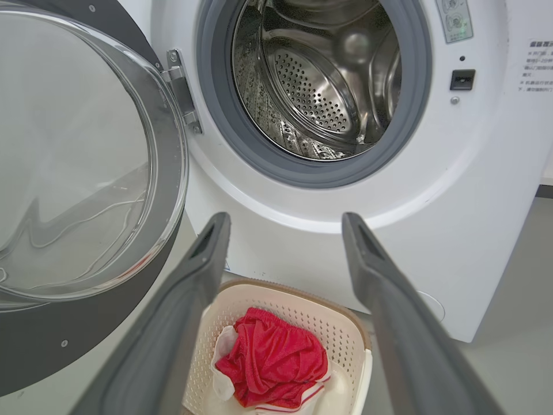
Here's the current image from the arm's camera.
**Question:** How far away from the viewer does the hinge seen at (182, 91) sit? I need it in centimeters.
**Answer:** 48.9 centimeters.

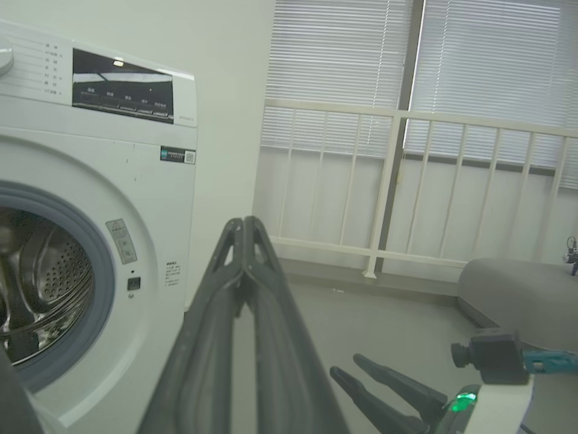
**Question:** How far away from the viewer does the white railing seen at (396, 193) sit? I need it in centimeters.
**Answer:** 176.2 centimeters.

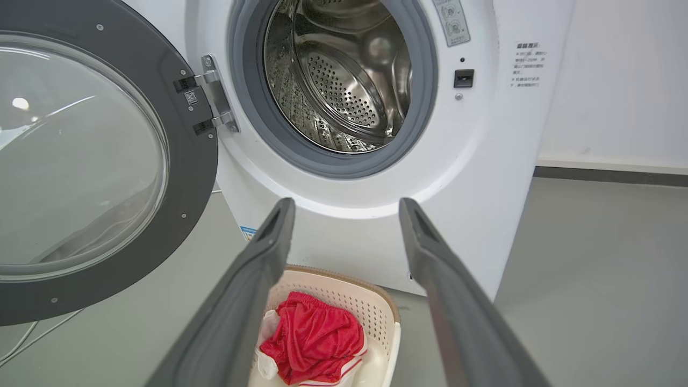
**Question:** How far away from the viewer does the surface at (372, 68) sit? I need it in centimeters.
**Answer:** 74.3 centimeters.

